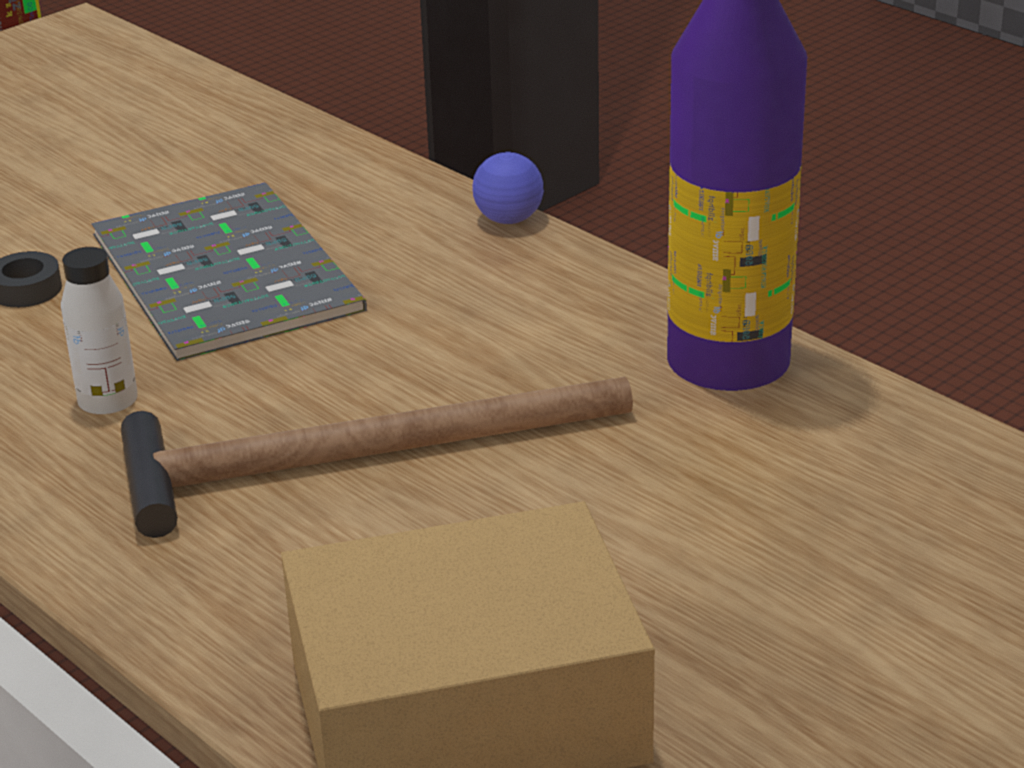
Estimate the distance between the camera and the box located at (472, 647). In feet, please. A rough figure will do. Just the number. 3
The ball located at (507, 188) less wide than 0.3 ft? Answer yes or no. yes
